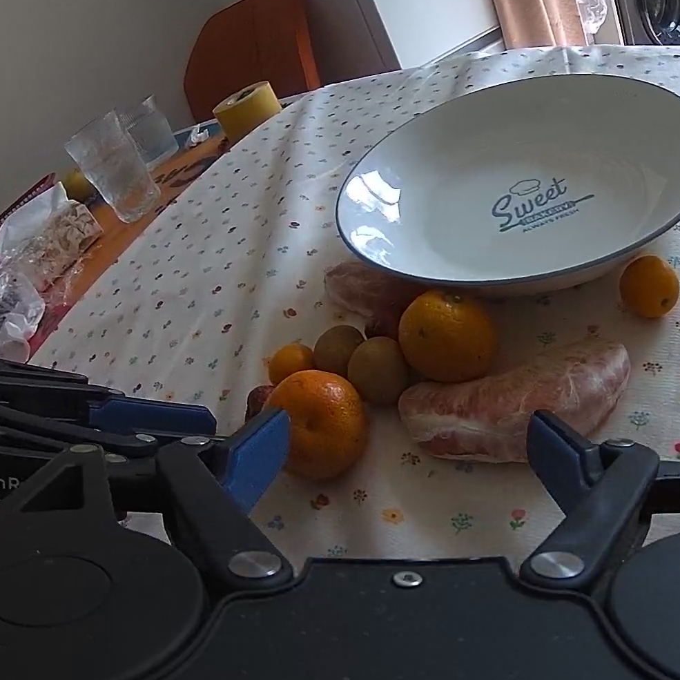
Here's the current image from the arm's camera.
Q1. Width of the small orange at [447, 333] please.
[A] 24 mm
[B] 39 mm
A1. [B]

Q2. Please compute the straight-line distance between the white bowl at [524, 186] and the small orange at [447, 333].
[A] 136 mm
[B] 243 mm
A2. [A]

